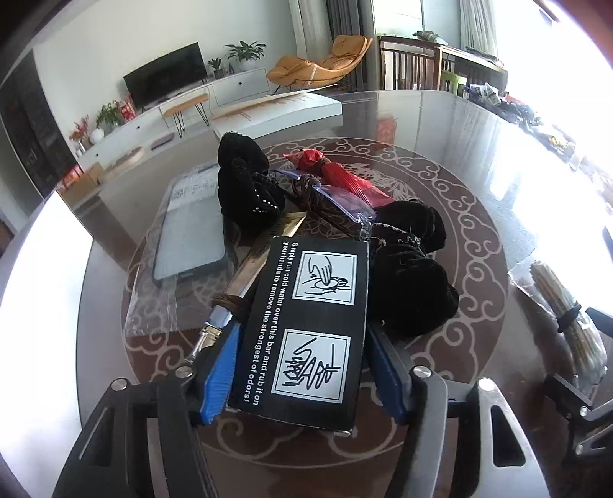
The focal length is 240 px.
Estimate depth: the spot at pixel (331, 83). A rough figure will do. Say it as you would aloud.
One hundred fifty-seven centimetres
Estimate depth: the spot at pixel (105, 313). A rough figure will do. Say it as you would aloud.
Seventeen centimetres
Estimate depth: the spot at pixel (167, 273). A rough figure will do. Say it as you would aloud.
Seventeen centimetres
Estimate depth: the spot at pixel (400, 289). A rough figure will do. Say it as you would aloud.
Eleven centimetres
